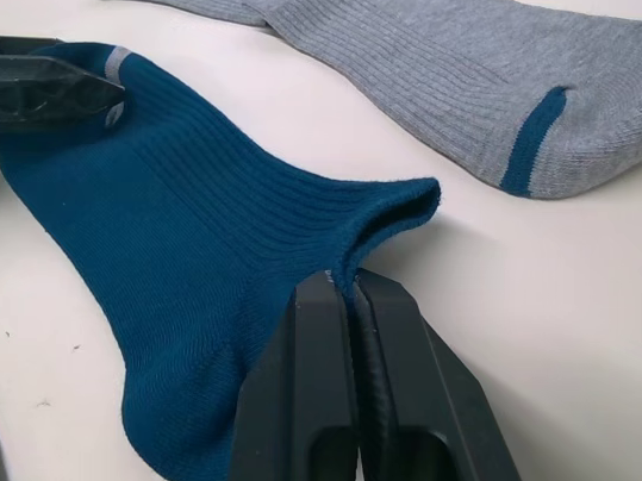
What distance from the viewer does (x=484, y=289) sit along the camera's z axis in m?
0.12

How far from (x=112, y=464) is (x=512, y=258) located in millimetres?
114

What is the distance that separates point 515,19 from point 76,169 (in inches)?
6.82

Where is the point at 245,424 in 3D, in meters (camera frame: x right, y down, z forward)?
(-0.010, 0.024, 0.060)

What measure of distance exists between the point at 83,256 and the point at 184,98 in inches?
2.82

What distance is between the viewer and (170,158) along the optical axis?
0.17 meters

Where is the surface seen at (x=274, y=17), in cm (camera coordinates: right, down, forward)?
(-2.1, -10.1, 20.9)

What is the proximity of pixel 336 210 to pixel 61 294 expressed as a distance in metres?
0.10

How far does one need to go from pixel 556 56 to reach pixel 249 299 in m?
0.12

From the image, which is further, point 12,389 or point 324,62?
point 324,62

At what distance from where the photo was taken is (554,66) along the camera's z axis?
0.15m

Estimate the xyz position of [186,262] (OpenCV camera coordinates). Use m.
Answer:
(-0.040, 0.007, 0.140)

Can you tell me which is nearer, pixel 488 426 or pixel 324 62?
pixel 488 426

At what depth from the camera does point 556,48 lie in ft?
0.51

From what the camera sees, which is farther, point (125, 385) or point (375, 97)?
point (375, 97)

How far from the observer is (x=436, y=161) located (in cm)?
14.9

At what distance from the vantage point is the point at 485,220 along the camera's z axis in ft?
0.43

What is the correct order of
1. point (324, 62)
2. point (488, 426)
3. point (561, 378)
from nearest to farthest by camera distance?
point (488, 426) → point (561, 378) → point (324, 62)

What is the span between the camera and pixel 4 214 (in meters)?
0.19

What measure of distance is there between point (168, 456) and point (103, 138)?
0.13 metres

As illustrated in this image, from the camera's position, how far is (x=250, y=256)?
5.32 inches

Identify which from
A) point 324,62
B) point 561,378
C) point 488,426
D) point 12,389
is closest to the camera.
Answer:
point 488,426

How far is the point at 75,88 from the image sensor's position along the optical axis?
180mm
